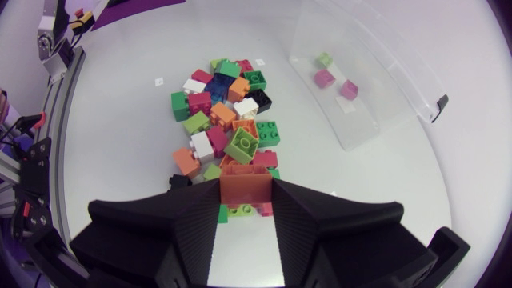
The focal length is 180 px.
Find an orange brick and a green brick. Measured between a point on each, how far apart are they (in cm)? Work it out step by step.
Orange brick: at (222, 116), depth ≈ 24.1 cm
Green brick: at (241, 148), depth ≈ 21.1 cm
Gap in the image plane ≈ 4.8 cm
Depth gap = 24.1 − 21.1 = 3.0 cm
Total distance = √(gap in the image plane² + depth gap²) = √(4.8² + 3.0²) = 5.7 cm
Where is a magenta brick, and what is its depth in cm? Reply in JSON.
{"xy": [324, 79], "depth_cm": 27.7}
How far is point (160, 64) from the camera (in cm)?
31.0
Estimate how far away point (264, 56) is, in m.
0.358
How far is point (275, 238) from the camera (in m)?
0.207
